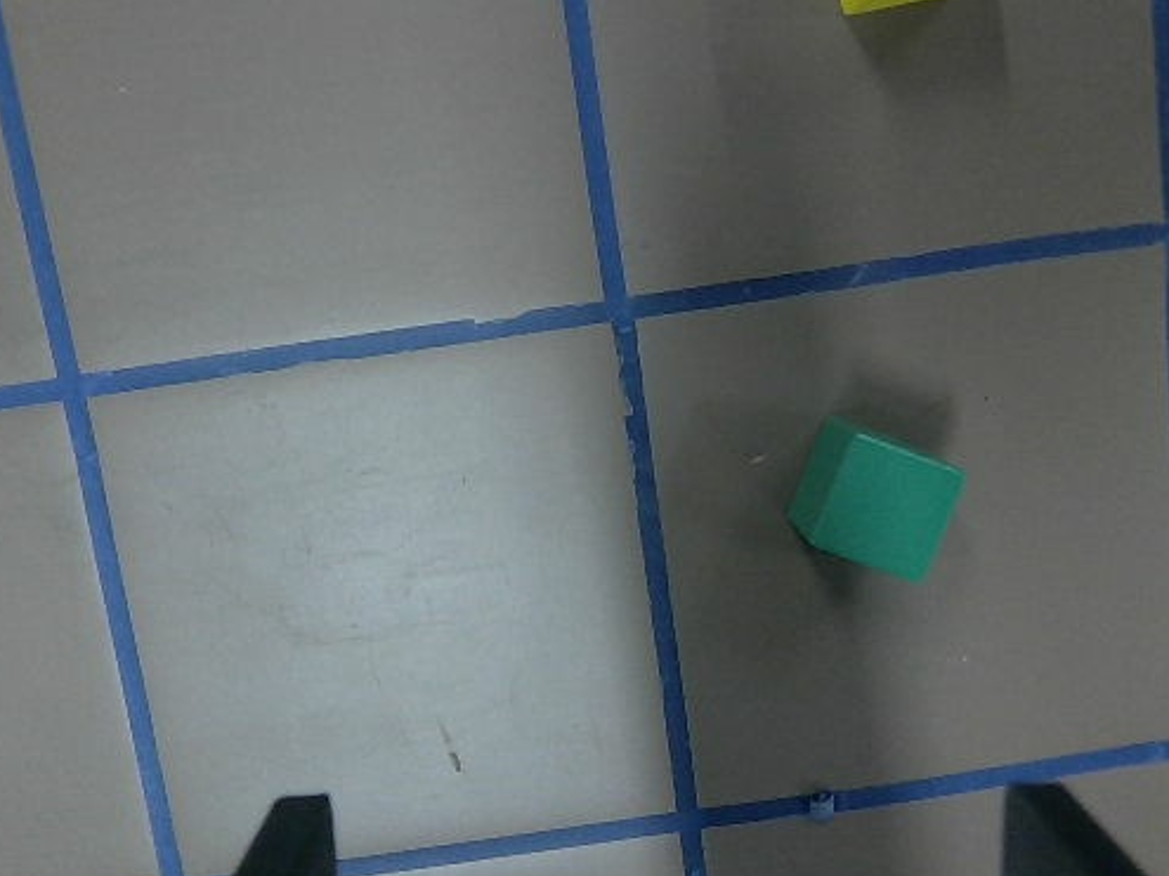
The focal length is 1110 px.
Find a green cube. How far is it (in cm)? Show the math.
Pixel: (877, 499)
Edge pixels: (805, 474), (944, 528)
Apparent span = √((944 - 805)² + (528 - 474)²) = 149 px
Actual span ≈ 6.0 cm
Distance = focal length · actual span / apparent span = 1110 · 6.0 / 149 = 44.7 cm
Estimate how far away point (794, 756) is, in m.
0.52
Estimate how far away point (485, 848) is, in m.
0.52
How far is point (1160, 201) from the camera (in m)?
0.47
